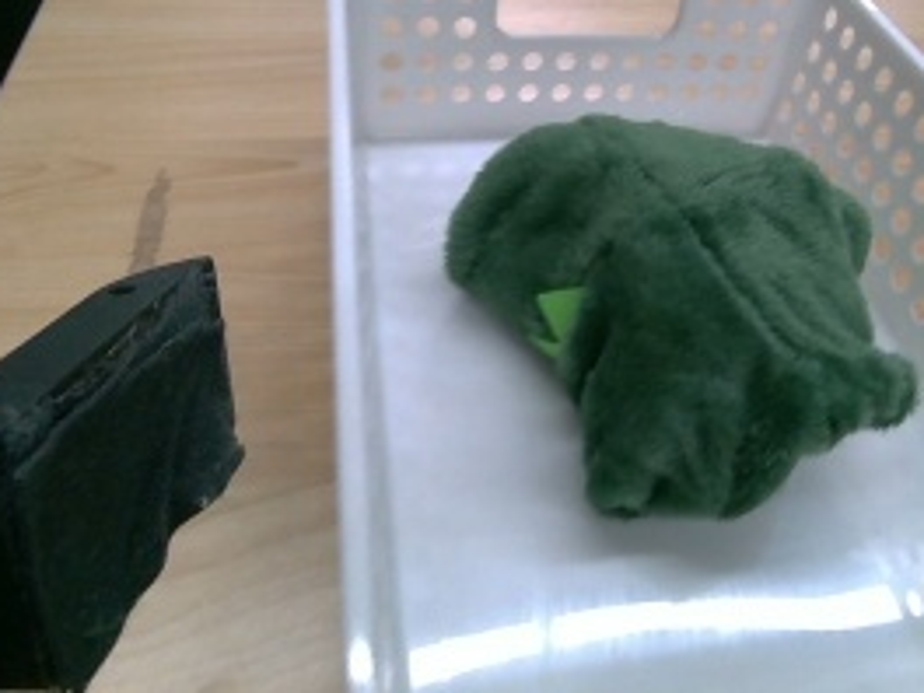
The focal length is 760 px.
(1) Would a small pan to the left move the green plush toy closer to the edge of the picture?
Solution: Yes.
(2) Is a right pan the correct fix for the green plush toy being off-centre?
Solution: Yes.
